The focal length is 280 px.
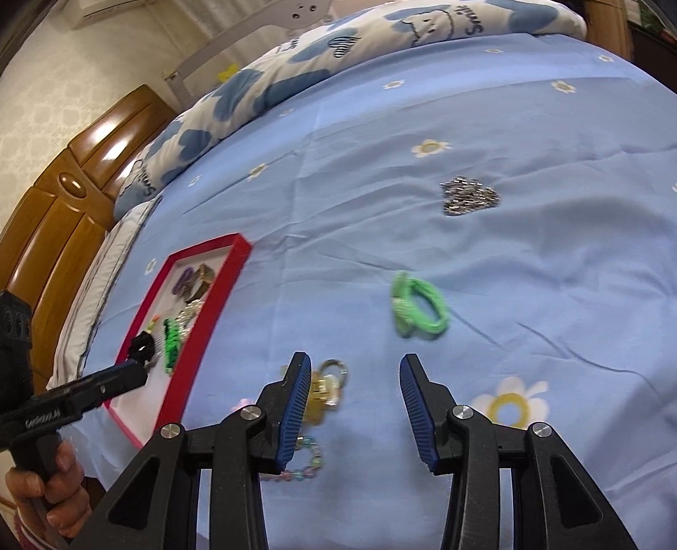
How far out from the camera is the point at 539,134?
23.6 centimetres

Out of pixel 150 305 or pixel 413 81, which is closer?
pixel 150 305

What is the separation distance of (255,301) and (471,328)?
0.21m

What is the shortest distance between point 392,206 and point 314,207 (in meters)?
0.10

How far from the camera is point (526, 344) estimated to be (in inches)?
5.40

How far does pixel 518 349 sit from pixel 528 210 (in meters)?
0.12

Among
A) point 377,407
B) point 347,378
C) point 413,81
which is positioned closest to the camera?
point 377,407

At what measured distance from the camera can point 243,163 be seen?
22.28 inches

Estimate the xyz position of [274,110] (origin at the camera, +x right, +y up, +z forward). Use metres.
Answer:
(-0.202, 0.510, 0.741)

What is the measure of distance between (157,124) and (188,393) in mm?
1737

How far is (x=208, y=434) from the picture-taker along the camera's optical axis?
0.07 m

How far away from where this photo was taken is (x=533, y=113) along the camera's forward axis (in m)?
0.26

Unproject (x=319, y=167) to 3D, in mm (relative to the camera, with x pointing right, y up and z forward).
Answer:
(-28, 155, 380)

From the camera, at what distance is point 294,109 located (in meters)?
0.65

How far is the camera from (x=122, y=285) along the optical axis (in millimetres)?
580

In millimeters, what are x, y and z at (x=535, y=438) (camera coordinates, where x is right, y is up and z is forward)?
(58, -48, 56)

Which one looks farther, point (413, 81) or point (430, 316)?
point (413, 81)

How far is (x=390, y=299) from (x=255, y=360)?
0.13m

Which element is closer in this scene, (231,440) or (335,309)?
(231,440)

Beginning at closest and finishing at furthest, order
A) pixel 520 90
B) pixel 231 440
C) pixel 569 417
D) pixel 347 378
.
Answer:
pixel 231 440, pixel 569 417, pixel 347 378, pixel 520 90

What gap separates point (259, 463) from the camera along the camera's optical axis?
0.06m

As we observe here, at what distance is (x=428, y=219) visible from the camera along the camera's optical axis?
0.24 m

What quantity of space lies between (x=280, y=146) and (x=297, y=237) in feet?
1.01
